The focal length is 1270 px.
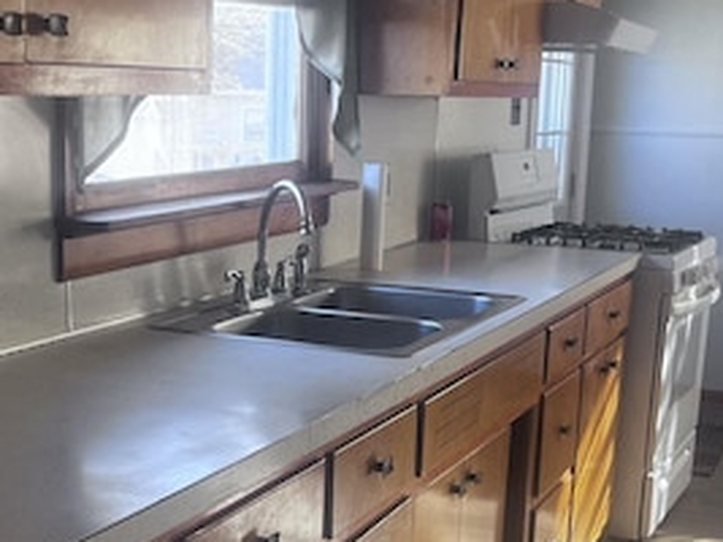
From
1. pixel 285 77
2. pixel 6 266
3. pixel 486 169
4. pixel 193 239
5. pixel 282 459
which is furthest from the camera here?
pixel 486 169

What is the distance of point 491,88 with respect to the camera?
3.79 m

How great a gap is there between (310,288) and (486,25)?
3.63ft

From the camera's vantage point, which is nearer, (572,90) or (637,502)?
(637,502)

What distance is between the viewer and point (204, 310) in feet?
8.45

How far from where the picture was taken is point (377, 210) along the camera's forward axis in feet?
10.7

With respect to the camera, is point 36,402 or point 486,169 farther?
point 486,169

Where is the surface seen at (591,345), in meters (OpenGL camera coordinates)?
(0.61, -0.21, -3.55)

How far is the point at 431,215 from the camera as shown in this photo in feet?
13.0

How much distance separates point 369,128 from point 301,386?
1.66 meters

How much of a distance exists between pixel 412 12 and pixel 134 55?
165cm

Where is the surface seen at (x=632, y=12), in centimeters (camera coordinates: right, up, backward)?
(121, 116, -614)

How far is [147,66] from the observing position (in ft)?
6.13

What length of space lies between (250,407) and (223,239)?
97 cm

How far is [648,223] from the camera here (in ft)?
20.2

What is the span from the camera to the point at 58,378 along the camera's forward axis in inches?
75.6

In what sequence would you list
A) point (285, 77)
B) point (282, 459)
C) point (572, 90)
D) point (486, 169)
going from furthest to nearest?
point (572, 90) > point (486, 169) > point (285, 77) > point (282, 459)

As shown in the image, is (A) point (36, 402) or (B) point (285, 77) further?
(B) point (285, 77)

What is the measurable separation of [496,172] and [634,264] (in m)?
0.50

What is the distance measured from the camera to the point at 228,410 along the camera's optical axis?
1784 mm

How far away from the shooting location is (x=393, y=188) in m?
3.73

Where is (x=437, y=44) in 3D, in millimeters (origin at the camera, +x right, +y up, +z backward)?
(187, 577, -3394)

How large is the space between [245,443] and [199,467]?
125mm
